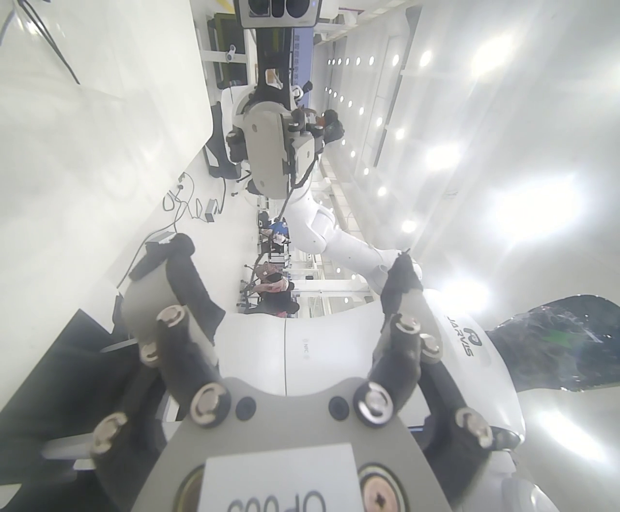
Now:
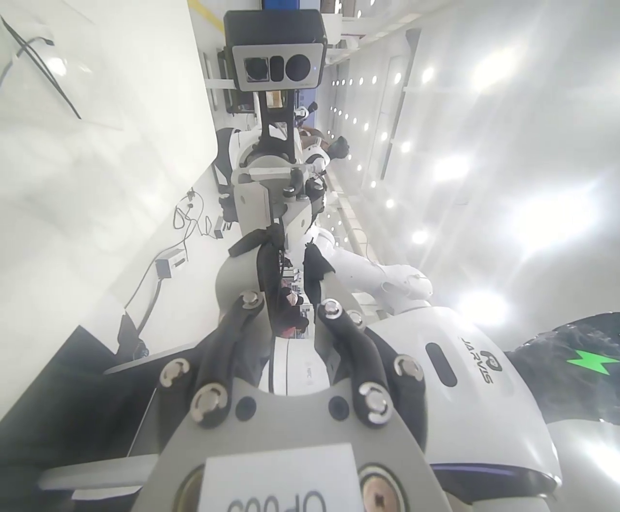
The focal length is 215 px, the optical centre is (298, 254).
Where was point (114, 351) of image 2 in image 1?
[110, 330]
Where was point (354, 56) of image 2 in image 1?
[352, 33]
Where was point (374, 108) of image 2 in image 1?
[370, 91]
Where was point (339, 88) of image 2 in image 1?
[335, 67]
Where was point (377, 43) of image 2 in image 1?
[376, 20]
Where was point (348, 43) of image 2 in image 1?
[346, 18]
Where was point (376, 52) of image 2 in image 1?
[375, 30]
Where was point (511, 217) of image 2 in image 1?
[497, 209]
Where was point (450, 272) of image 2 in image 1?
[436, 260]
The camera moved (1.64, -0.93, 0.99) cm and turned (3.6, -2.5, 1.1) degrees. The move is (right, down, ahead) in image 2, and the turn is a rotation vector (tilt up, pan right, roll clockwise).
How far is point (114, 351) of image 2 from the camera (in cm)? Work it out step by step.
Match in image 1: (110, 330)
Lens distortion: small
With the camera's turn undone = (110, 330) rotated by (-3.6, 2.5, -1.1) degrees = (123, 346)
Parallax in x = 123 - 114 = 9 px, too small to triangulate
Depth ≈ 61.4 cm
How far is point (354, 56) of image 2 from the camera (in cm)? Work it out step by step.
Match in image 1: (352, 33)
Lens distortion: small
With the camera's turn undone = (352, 33) rotated by (-3.6, 2.5, -1.1) degrees = (355, 56)
Parallax in x = 355 - 354 = 1 px, too small to triangulate
Depth ≈ 595.1 cm
